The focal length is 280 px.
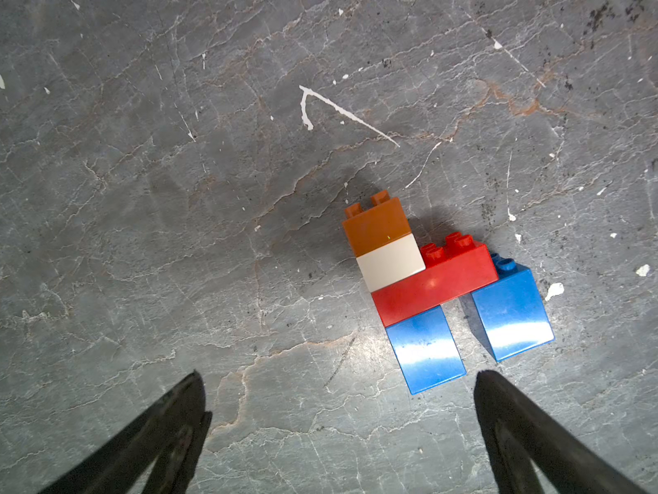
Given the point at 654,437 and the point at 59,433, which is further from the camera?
the point at 59,433

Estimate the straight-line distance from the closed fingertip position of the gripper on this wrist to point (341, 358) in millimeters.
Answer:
89

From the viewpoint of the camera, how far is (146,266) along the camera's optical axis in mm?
192

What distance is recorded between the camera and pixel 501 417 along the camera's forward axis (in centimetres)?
8.3

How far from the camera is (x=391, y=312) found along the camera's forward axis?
0.14m

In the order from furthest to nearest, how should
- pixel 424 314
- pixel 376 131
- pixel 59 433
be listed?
pixel 59 433, pixel 376 131, pixel 424 314

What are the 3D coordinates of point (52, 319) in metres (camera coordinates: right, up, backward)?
(-0.191, -0.047, -0.205)

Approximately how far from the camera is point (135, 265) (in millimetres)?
193

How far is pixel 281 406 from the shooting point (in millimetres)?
193

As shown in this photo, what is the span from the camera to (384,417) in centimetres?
18.5

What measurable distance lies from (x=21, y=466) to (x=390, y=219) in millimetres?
317

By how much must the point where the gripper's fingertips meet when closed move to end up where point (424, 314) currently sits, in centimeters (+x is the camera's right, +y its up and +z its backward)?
(4.4, 1.5, -4.5)

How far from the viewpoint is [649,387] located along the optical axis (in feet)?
0.53

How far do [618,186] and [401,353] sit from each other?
155 millimetres

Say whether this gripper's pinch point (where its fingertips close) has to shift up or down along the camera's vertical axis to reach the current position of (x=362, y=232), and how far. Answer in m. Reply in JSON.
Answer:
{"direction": "up", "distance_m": 0.054}

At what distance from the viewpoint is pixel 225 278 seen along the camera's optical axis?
0.19 meters

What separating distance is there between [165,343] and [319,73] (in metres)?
0.19

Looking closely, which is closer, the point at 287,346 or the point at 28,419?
the point at 287,346

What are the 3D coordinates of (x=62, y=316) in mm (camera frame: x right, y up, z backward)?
(-184, -45, -204)

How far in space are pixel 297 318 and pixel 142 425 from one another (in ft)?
0.38

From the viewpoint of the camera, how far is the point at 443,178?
16.2 centimetres

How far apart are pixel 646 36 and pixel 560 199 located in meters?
0.09

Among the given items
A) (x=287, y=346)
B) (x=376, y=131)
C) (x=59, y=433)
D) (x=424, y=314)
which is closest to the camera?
(x=424, y=314)

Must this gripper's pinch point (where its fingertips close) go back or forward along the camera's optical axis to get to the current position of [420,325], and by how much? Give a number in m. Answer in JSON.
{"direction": "forward", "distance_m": 0.046}

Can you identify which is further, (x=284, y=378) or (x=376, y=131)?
(x=284, y=378)

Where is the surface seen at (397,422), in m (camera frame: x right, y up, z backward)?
(0.045, -0.108, -0.185)

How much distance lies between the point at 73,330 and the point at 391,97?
0.26 meters
